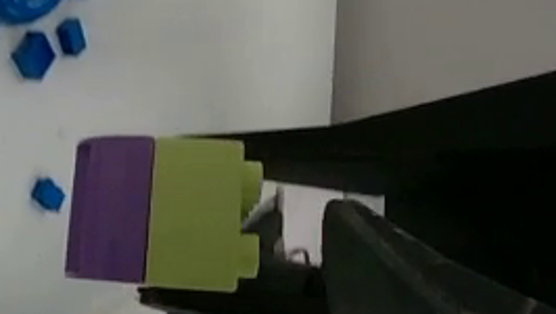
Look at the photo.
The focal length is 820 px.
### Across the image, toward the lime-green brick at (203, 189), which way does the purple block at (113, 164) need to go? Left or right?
right

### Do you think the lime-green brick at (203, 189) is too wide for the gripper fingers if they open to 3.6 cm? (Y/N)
N

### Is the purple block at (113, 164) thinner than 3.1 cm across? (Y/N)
Y

